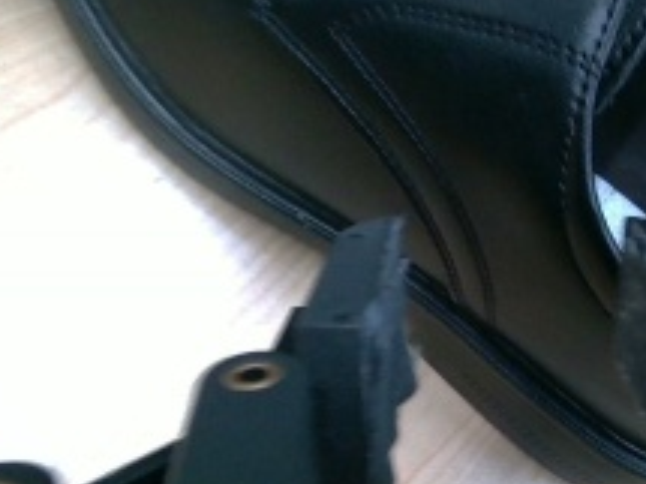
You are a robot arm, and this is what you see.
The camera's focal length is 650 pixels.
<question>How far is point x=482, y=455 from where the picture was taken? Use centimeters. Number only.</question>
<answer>17.3</answer>
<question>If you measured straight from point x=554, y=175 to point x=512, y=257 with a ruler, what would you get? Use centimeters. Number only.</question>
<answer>2.1</answer>
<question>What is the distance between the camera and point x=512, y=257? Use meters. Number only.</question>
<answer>0.125</answer>
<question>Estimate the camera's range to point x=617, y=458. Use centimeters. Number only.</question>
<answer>14.6</answer>
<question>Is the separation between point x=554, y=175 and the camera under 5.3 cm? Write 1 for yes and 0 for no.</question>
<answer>0</answer>
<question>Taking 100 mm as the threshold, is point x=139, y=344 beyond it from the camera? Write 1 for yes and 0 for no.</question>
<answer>1</answer>
